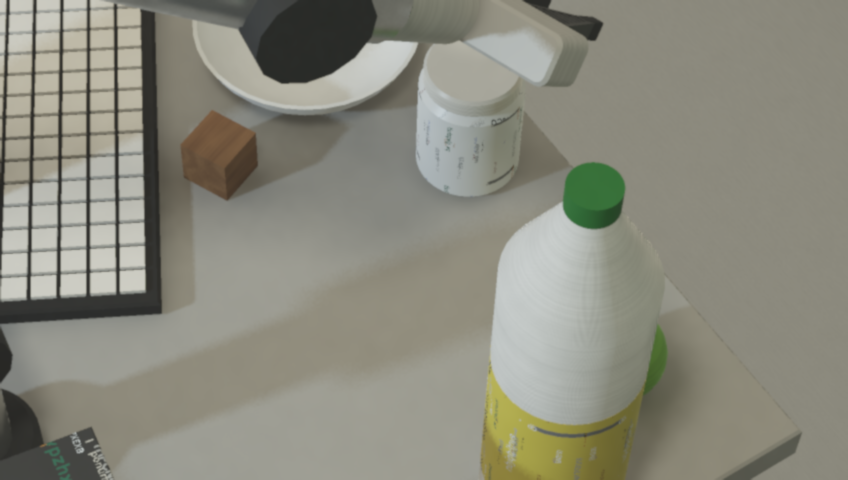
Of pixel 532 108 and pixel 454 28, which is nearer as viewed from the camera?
pixel 454 28

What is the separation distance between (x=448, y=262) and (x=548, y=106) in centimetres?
116.0

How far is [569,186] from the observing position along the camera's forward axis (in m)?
1.031

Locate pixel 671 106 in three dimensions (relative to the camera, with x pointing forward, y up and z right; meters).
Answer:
(2.527, 0.162, 0.300)

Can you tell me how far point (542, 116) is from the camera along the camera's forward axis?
8.243 ft

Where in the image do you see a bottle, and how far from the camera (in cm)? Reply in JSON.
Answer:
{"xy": [571, 338], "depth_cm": 106.8}

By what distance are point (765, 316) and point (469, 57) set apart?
42.33 inches

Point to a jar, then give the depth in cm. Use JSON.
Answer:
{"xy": [468, 121], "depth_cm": 134.8}

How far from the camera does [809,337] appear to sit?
2335mm

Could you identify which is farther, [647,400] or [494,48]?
[647,400]

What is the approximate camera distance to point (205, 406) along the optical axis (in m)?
1.314

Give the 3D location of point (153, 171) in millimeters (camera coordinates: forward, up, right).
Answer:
(1404, 46, -182)

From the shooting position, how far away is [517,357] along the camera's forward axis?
3.622 ft

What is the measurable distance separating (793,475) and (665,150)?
45.3 cm

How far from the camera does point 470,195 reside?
140.8 centimetres

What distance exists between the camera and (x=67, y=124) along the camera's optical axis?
142.2 centimetres

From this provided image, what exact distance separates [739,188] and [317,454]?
49.42 inches

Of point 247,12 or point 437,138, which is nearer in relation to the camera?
point 247,12

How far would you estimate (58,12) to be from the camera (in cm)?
148.1
